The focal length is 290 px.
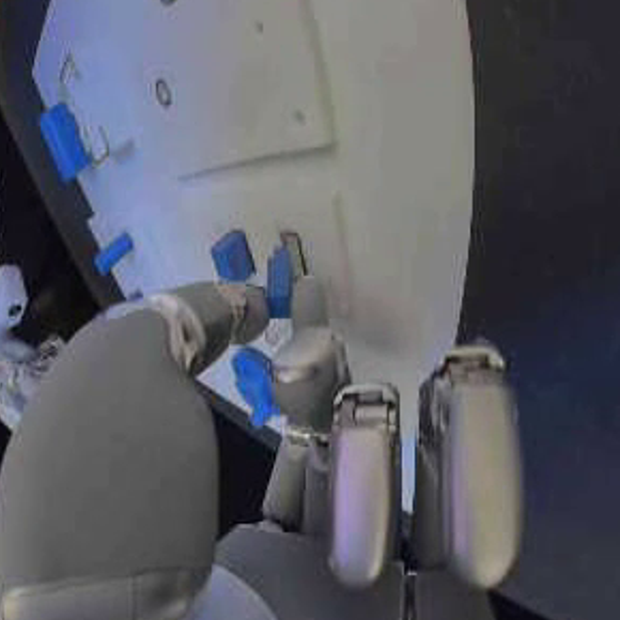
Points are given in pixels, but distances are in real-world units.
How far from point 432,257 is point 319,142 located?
0.057 metres

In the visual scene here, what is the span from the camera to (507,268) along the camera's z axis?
3.96 inches

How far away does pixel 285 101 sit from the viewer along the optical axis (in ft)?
0.343

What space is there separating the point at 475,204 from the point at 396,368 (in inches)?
3.26

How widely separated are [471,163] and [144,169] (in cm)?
20.2

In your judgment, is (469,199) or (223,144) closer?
(469,199)

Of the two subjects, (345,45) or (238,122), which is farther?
(238,122)

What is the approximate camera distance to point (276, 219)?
14.0 cm

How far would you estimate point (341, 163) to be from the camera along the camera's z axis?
0.378ft

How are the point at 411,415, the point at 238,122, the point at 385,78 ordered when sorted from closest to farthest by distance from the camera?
the point at 385,78 < the point at 238,122 < the point at 411,415

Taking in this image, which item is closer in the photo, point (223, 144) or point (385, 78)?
point (385, 78)

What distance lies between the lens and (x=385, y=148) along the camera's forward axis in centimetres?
10.3

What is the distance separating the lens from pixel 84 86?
0.140 metres

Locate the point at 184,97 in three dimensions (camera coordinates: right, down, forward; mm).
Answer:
(-58, -88, 125)

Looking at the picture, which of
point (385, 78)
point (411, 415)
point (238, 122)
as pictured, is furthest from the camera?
point (411, 415)

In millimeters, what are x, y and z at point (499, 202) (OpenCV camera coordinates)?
(67, -32, 91)

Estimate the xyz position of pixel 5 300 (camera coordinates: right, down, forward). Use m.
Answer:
(-0.336, -0.024, 0.208)

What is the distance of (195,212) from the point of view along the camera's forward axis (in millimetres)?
177

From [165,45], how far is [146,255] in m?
0.164

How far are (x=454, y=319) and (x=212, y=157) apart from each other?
0.427 feet

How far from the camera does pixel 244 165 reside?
0.139 metres

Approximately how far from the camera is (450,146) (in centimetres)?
9.1

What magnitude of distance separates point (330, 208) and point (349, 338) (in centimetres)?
6.5
